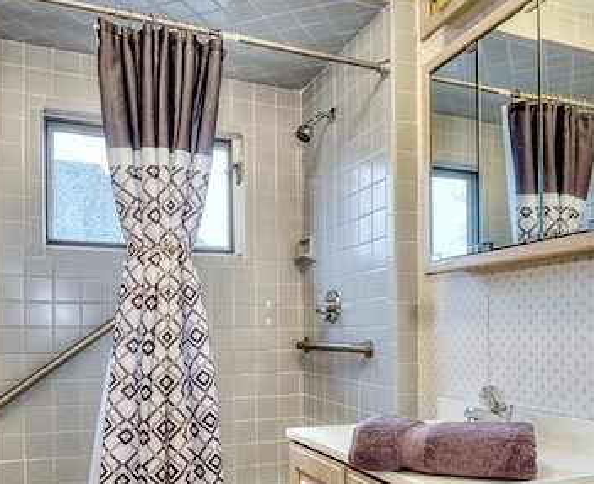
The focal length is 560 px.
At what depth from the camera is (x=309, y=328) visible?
8.78 ft

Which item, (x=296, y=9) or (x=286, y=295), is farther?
(x=286, y=295)

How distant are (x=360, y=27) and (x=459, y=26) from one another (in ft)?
1.78

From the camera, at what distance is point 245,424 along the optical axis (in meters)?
2.58

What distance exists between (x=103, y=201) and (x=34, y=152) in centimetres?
33

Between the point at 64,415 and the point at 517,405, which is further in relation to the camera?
the point at 64,415

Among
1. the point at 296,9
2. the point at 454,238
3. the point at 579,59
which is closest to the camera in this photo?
the point at 579,59

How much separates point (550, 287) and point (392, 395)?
29.0 inches

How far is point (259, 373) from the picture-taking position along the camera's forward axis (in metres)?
2.63

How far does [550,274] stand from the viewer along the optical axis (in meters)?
1.46

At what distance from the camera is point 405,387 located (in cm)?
195

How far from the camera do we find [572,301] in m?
1.38

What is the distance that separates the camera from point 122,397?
1.72 metres

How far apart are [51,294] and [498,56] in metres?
1.89

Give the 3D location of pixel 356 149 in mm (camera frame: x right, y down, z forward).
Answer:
(243, -363, 2343)

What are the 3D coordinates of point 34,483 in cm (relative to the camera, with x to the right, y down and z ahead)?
(-108, 100, 222)

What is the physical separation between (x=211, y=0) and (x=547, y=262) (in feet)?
4.99

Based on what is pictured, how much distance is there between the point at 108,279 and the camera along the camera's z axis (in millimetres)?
2451

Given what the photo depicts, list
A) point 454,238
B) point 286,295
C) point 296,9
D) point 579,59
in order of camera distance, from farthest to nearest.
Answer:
1. point 286,295
2. point 296,9
3. point 454,238
4. point 579,59

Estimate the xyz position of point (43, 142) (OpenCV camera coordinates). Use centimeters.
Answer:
(-107, -41, 246)

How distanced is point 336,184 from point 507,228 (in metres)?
1.07

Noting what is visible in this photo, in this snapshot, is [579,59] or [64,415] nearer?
[579,59]

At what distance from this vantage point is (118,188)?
6.10ft
